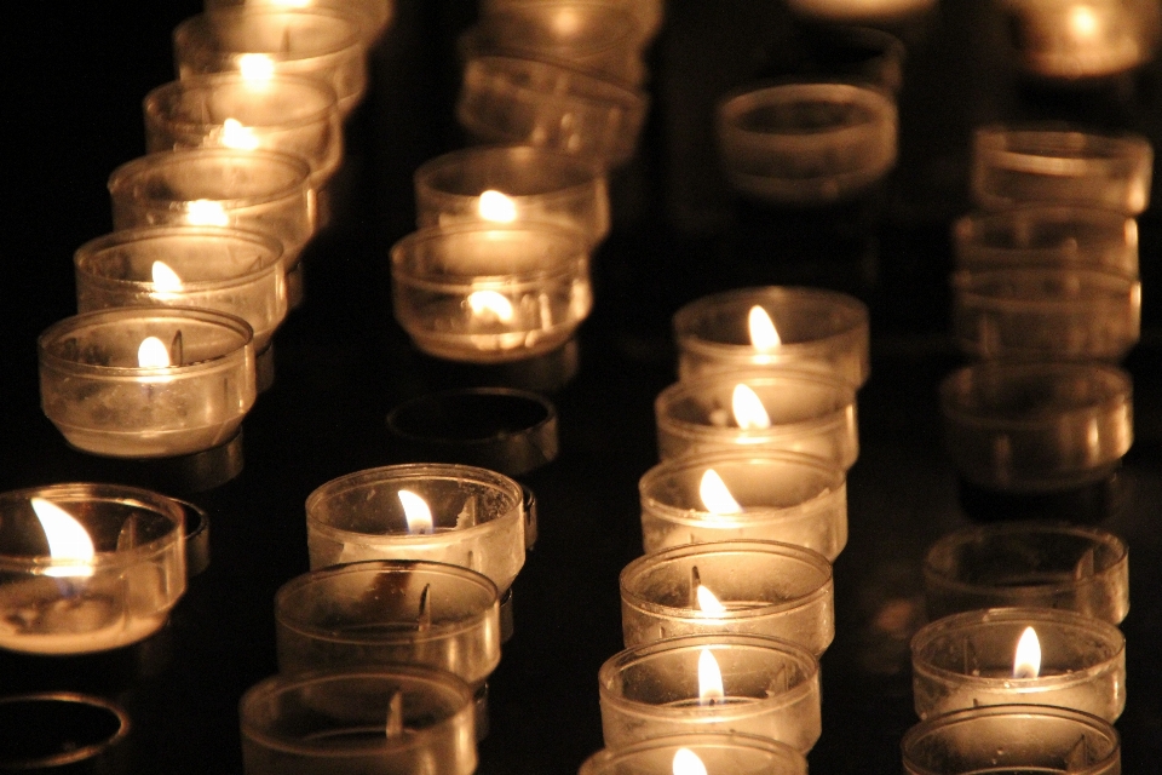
Q1. How long does the glowing flame at pixel (64,540) measure from end to end?
A1. roughly 1.5 centimeters

Q2. Estimate depth: the plastic candle holder at pixel (741,705).
A2. roughly 54.8 centimeters

Q3. The glowing flame at pixel (64,540): how wide?
A3. roughly 0.7 centimeters

